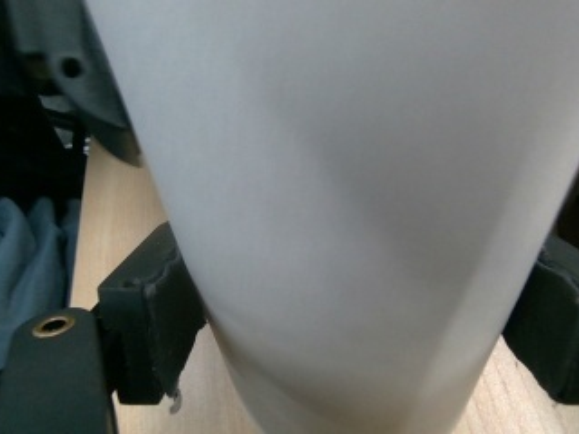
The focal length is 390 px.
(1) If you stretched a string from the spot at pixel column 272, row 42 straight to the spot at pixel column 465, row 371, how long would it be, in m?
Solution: About 0.070 m
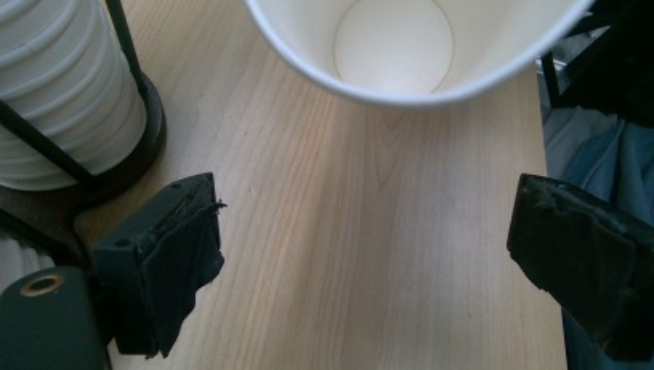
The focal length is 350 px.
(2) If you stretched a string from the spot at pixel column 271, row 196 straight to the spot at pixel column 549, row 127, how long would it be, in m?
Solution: About 0.264 m
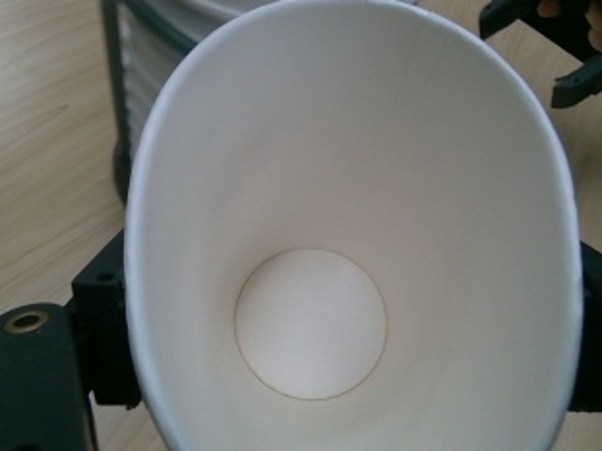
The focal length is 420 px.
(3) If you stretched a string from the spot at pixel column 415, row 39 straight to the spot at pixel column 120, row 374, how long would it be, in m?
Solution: About 0.084 m
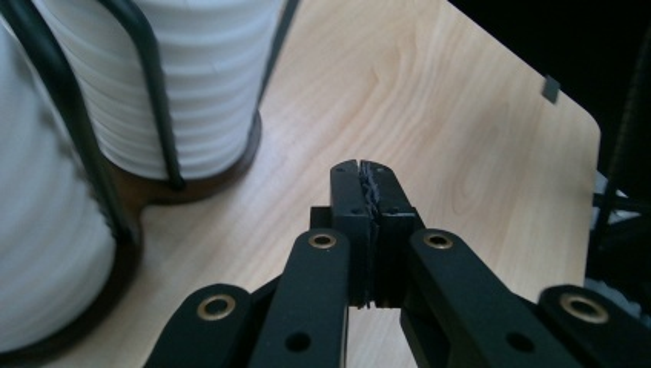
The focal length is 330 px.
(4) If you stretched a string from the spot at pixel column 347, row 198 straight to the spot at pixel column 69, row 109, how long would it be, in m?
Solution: About 0.075 m
